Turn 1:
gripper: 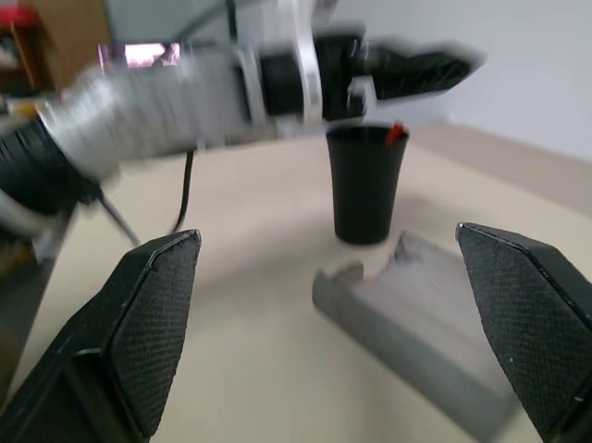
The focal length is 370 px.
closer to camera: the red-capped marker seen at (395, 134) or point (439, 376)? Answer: point (439, 376)
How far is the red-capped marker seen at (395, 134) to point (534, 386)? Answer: 314 millimetres
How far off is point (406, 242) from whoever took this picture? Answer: 340 millimetres
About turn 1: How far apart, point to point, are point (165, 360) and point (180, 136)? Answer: 173 millimetres
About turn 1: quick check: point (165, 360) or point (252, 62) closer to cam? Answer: point (165, 360)
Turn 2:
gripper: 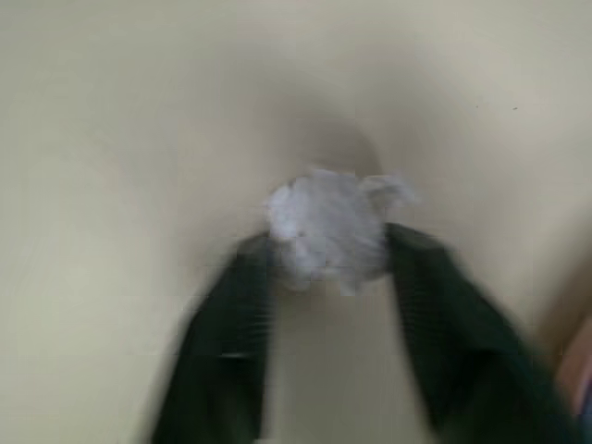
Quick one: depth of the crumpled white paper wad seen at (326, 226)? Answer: 90 millimetres
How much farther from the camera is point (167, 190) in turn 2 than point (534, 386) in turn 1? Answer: 32 millimetres
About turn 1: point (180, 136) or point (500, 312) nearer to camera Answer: point (500, 312)
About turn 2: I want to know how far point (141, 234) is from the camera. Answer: 97 millimetres
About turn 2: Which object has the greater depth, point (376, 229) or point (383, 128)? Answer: point (383, 128)
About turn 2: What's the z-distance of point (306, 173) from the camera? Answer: 110 millimetres
